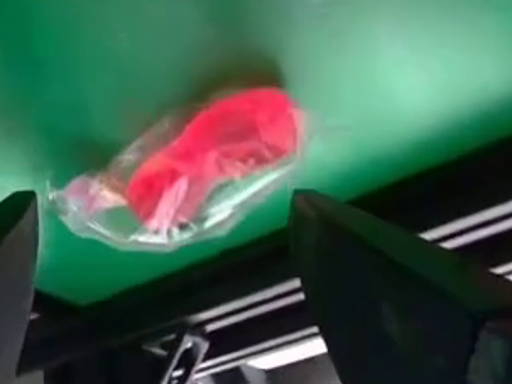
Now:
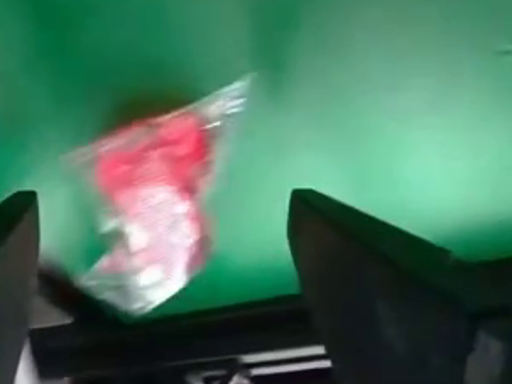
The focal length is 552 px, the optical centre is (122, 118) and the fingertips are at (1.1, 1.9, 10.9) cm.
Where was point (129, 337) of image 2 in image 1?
[91, 318]
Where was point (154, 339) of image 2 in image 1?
[116, 314]
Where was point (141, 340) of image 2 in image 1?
[104, 317]
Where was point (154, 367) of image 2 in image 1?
[118, 342]
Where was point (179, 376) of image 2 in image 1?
[138, 346]
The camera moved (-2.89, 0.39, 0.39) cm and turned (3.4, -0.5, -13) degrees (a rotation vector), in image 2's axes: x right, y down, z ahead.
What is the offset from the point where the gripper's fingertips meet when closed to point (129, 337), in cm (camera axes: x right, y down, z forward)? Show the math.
In image 1: (91, 318)
Lens distortion: small
With the camera's turn undone = (91, 318) rotated by (-3.4, 0.5, 13) degrees = (46, 343)
Parallax in x = 46 - 129 = -83 px
Pixels from centre = 46 - 122 = -76 px
Depth = (focal length * move right - pixels from centre * move ahead) / parallax = (552 * (-2.89) - (-76) * 0.39) / (-83) = (-1595.28 - (-29.64)) / (-83) = -1565.64 / (-83) = 18.9 cm
Right of the camera = (x - centre x) * depth / focal length = (129 - 122) * 18.9 / 552 = 0.2 cm
Down from the camera = (y - centre y) * depth / focal length = (337 - 118) * 18.9 / 552 = 7.5 cm
Offset = (right, down, depth) - fingertips = (0.2, 7.5, 18.9) - (1.1, 1.9, 10.9) = (-0.9, 5.6, 8.0) cm
Would closing now pinch that exact spot? no
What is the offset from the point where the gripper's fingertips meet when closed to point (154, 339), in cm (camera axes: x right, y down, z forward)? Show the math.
In image 1: (116, 314)
Lens distortion: small
With the camera's turn undone = (116, 314) rotated by (-3.4, 0.5, 13) degrees = (72, 345)
Parallax in x = 72 - 154 = -82 px
Pixels from centre = 72 - 122 = -50 px
Depth = (focal length * move right - pixels from centre * move ahead) / parallax = (552 * (-2.89) - (-50) * 0.39) / (-82) = (-1595.28 - (-19.5)) / (-82) = -1575.78 / (-82) = 19.2 cm
Right of the camera = (x - centre x) * depth / focal length = (154 - 122) * 19.2 / 552 = 1.1 cm
Down from the camera = (y - centre y) * depth / focal length = (339 - 118) * 19.2 / 552 = 7.7 cm
Offset = (right, down, depth) - fingertips = (1.1, 7.7, 19.2) - (1.1, 1.9, 10.9) = (0.0, 5.8, 8.3) cm
Would closing now pinch that exact spot? no
